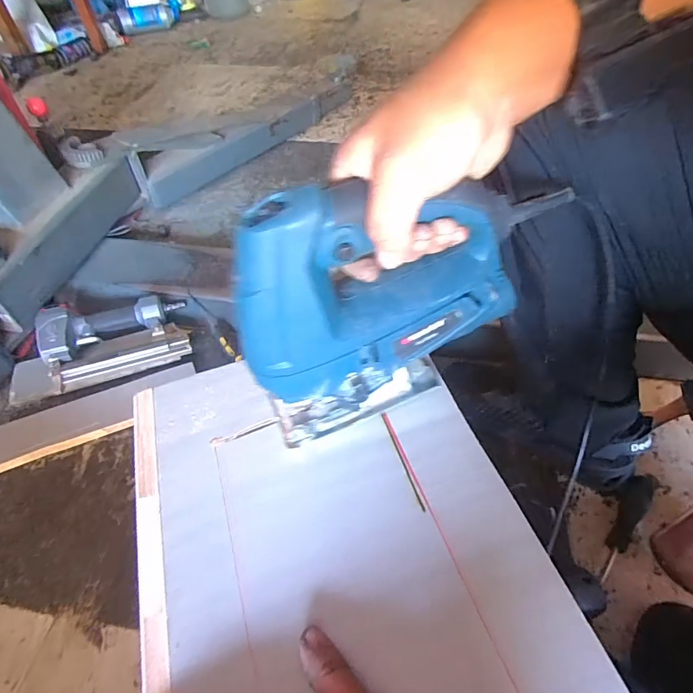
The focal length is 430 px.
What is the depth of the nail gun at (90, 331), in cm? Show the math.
Endpoints: (38, 353), (188, 335)
True span: about 25.3 cm
Span in pixels = sqrt((188 - 38)^2 + (353 - 335)^2) = 151 px
Depth = focal length * true span / span in pixels = 430 * 25.3 / 151 = 72.0 cm
